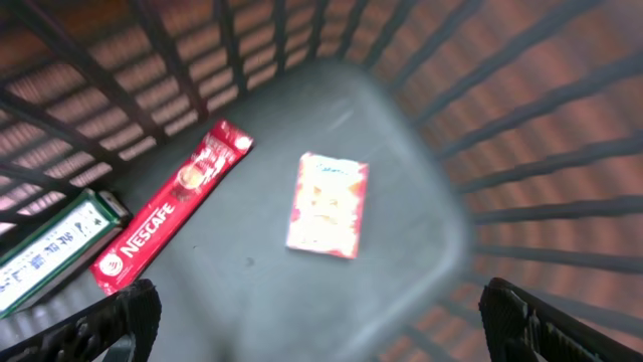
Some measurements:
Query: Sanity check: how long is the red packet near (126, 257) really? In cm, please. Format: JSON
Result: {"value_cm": 14.9}
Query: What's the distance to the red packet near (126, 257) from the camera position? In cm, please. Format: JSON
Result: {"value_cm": 23.1}
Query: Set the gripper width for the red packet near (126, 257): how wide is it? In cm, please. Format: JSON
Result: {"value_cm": 3.0}
